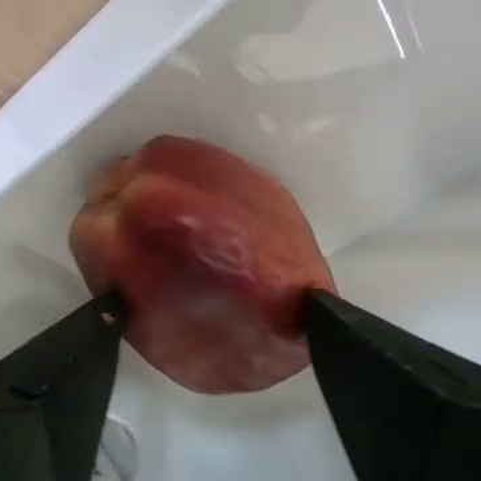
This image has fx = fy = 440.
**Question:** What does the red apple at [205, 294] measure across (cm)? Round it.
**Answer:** 5 cm

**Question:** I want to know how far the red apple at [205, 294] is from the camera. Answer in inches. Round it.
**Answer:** 4 in

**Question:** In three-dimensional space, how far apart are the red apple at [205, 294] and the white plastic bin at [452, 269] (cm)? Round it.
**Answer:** 9 cm

